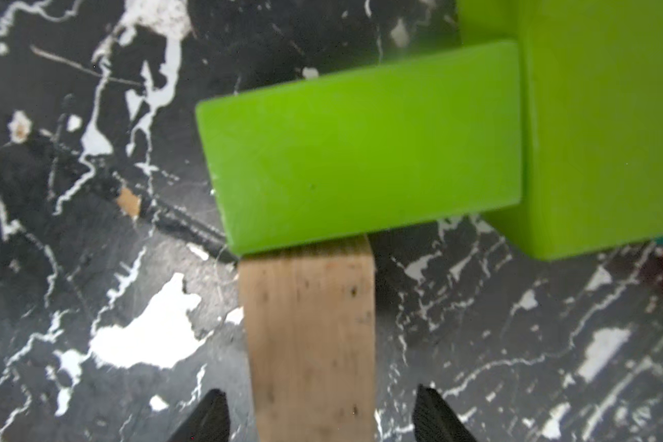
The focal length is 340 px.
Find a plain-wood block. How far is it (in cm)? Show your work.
Location: (309, 287)
Edge pixels: (250, 367), (374, 360)
Apparent size = sqrt((374 - 250)^2 + (367 - 360)^2) = 124 px
Real size ≈ 2.8 cm
Depth = focal length * real size / apparent size = 340 * 2.8 / 124 = 7.7 cm
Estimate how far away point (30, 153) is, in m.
0.10
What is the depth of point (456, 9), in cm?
8.5
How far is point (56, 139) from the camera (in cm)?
9.4
